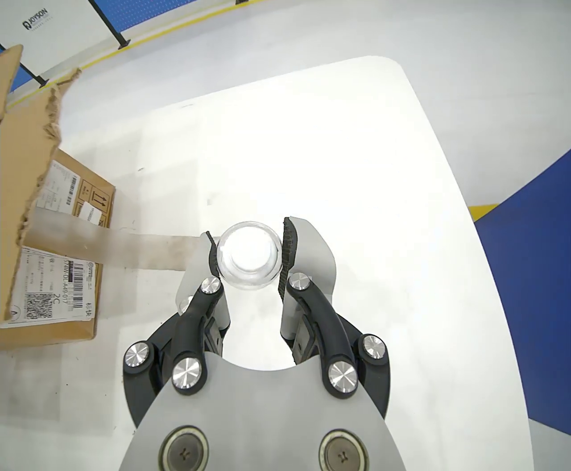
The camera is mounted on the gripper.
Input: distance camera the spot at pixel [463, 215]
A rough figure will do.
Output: Its depth is about 21 cm.
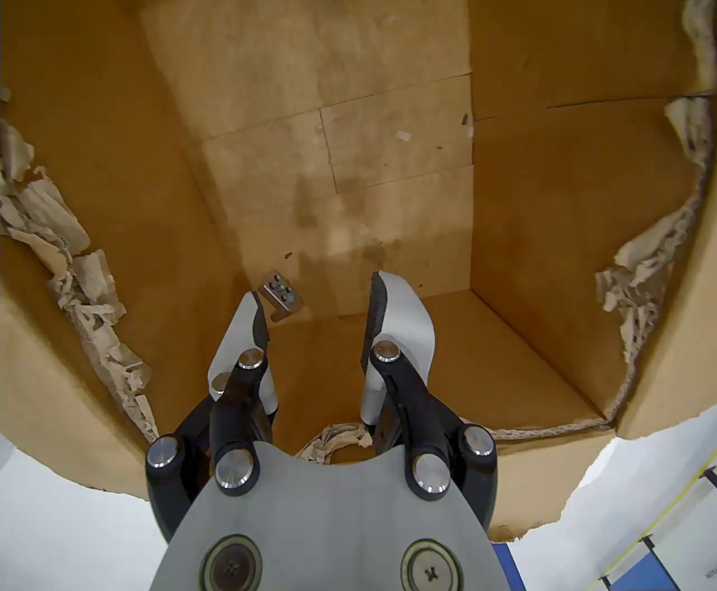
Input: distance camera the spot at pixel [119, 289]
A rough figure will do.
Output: Its depth is about 12 cm.
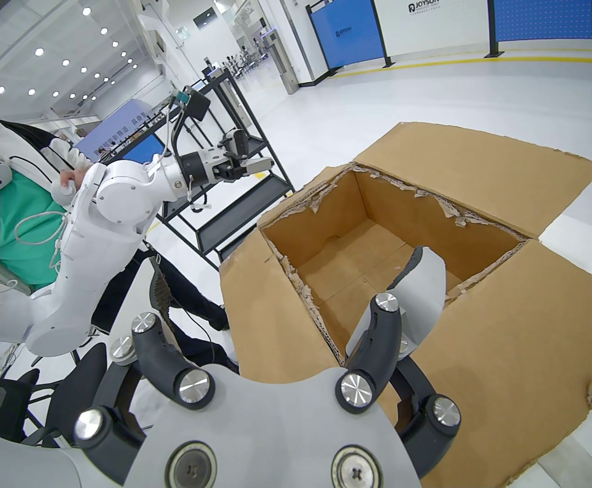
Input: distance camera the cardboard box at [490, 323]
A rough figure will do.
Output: Its depth is about 19 cm.
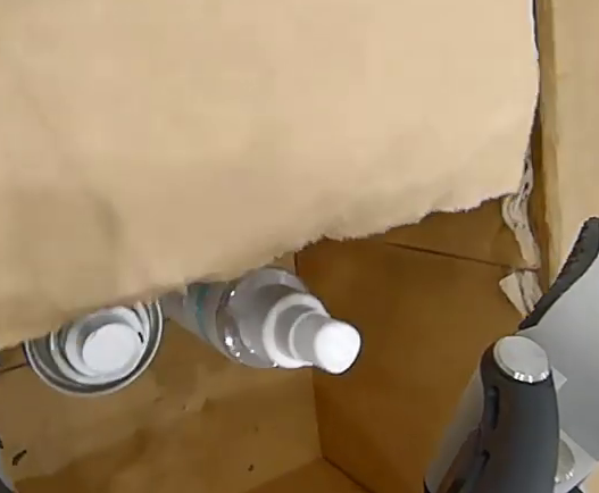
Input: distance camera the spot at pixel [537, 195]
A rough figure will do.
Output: Its depth is about 18 cm.
